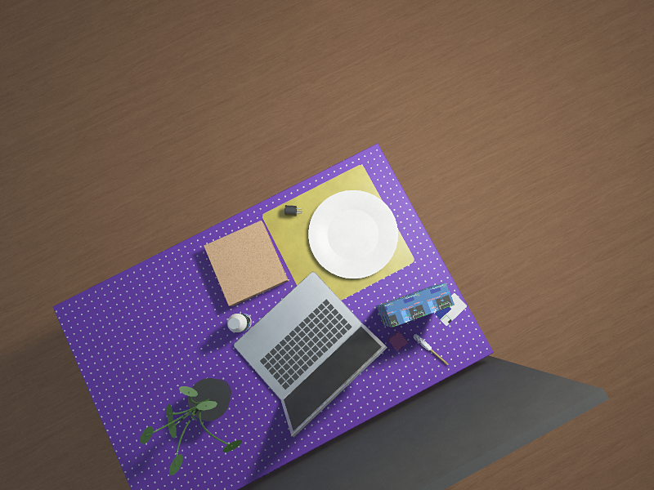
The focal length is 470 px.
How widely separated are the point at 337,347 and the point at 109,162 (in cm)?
151.5

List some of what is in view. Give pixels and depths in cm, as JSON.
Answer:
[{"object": "card", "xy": [451, 311], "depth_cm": 139.6}, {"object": "box", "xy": [245, 263], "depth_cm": 136.9}, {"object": "screwdriver", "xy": [427, 347], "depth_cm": 136.9}]

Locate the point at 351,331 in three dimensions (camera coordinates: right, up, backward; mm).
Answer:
(73, -251, -1380)

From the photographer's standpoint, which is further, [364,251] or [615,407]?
[615,407]

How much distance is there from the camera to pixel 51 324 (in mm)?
2123

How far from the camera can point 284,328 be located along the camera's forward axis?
1.383m

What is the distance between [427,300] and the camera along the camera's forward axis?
118.9cm

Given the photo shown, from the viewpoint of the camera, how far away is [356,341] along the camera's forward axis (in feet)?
4.314

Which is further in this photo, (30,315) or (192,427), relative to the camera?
(30,315)

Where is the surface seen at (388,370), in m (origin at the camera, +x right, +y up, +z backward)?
(0.179, -0.365, -1.376)

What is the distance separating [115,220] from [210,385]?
122.4 centimetres

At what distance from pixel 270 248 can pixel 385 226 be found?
1.149 ft

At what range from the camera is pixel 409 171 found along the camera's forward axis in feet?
7.204

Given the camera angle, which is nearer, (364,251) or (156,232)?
(364,251)

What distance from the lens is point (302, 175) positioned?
220.1 centimetres

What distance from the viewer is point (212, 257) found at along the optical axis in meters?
1.373

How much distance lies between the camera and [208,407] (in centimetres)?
113.8

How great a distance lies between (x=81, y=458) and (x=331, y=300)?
4.811 ft
